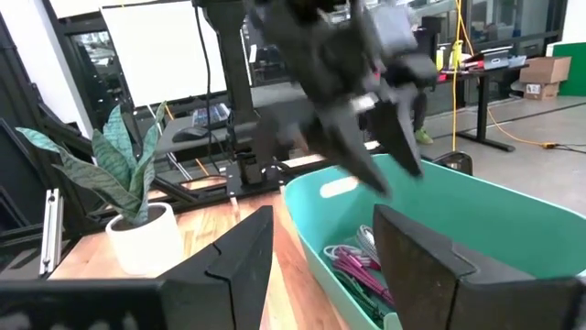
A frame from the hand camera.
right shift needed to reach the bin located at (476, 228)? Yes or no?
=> Yes
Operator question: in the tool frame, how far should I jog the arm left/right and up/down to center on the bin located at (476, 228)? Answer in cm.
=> 18.2 cm right, 12.2 cm down
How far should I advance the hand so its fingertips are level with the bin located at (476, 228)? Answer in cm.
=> 18.1 cm
